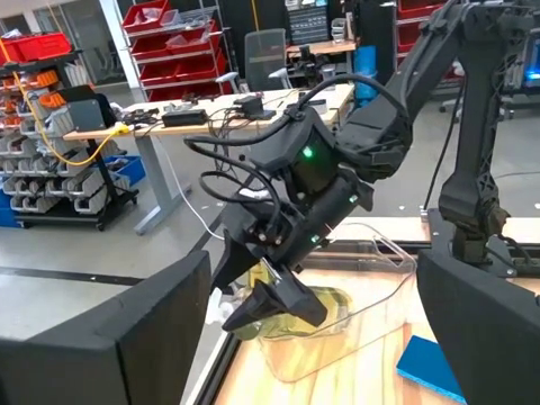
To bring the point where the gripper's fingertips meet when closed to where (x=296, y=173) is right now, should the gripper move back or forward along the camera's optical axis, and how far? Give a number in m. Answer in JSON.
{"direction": "forward", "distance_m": 0.242}

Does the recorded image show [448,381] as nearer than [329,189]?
No

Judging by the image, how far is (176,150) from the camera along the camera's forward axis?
4.03m

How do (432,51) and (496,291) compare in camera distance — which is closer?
(496,291)

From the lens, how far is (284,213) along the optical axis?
0.37 m

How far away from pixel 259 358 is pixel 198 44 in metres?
4.55

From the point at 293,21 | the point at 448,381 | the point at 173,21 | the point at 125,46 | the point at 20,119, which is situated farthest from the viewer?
the point at 125,46

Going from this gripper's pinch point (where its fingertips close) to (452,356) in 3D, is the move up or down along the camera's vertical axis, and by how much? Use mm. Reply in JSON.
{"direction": "down", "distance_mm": 18}

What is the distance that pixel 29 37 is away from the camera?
231.0 centimetres

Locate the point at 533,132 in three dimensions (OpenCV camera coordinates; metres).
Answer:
(2.242, -0.598, 2.985)

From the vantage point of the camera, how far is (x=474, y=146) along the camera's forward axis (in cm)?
51.6

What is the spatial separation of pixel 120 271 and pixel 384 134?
2282 millimetres

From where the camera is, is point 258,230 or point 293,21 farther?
point 293,21

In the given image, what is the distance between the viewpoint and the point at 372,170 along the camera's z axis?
379 mm

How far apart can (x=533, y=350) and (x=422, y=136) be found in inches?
140.97

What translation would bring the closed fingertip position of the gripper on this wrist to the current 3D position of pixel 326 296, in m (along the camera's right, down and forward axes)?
(0.081, 0.138, 0.498)

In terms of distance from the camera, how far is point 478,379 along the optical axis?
0.254ft

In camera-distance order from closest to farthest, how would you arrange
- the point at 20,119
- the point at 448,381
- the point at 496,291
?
the point at 496,291 → the point at 448,381 → the point at 20,119

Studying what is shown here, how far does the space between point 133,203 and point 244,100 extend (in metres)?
1.64

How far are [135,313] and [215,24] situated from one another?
5.03 meters

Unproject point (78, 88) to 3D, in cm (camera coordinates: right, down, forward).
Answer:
(-118.2, -70.5, 228.8)

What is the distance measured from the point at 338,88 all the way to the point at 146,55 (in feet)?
11.46

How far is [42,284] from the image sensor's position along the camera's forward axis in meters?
2.36

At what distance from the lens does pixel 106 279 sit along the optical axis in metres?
2.29

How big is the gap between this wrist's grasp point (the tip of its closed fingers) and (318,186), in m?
0.26

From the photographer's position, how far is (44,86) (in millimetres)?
2421

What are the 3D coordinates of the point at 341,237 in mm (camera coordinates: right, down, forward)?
(150, 74, 757)
